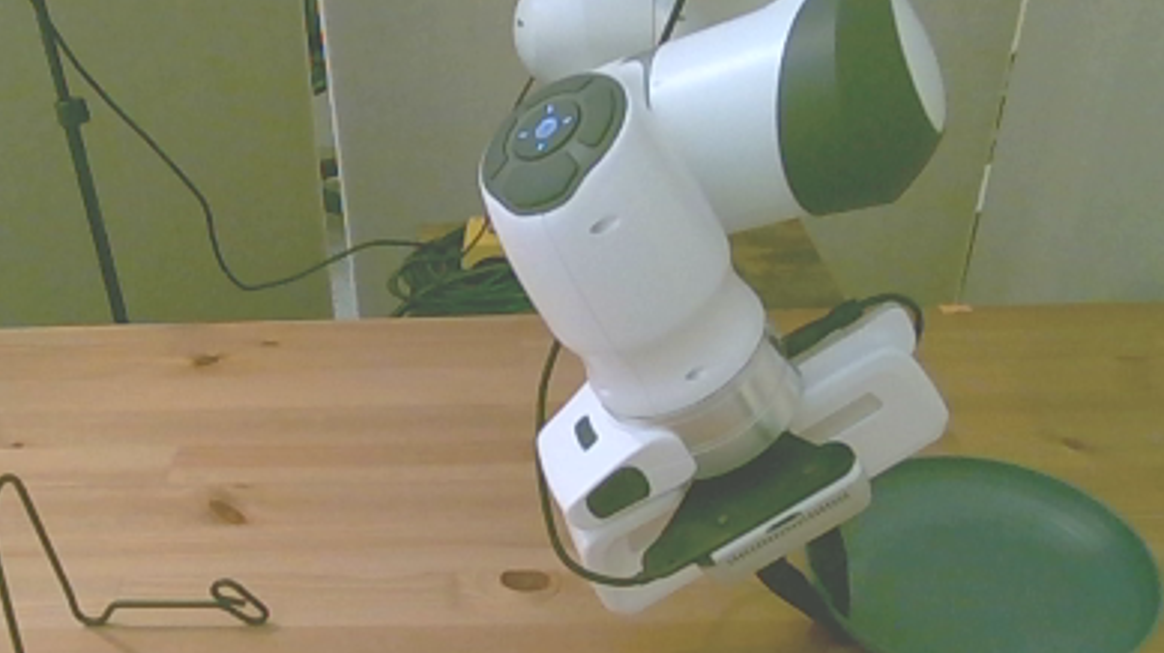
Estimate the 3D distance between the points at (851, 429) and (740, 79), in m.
0.181
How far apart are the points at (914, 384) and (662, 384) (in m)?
0.139
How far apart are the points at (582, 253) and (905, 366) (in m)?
0.189
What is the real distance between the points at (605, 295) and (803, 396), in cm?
13.5
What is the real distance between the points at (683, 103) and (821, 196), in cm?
7.3
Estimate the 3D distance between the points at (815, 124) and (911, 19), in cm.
6.2
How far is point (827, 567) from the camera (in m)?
0.630
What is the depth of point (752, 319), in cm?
51.6
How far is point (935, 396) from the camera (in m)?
0.567
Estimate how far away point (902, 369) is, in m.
0.554
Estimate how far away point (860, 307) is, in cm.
54.6
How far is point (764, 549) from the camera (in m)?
0.615
